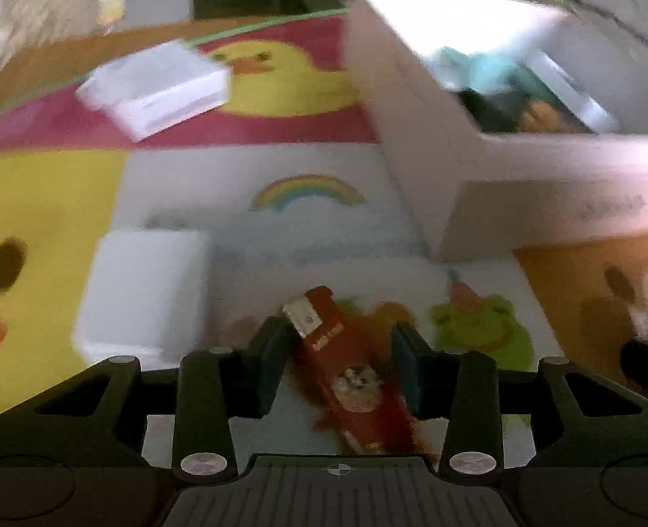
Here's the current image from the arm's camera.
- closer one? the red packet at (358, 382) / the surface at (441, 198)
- the red packet at (358, 382)
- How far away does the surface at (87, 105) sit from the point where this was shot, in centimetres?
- 26.0 cm
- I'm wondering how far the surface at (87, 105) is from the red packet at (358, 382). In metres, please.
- 0.250 m
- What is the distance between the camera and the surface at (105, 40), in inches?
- 13.7 in
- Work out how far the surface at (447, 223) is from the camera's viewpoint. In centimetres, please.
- 18.9 cm
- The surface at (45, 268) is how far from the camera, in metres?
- 0.178 m
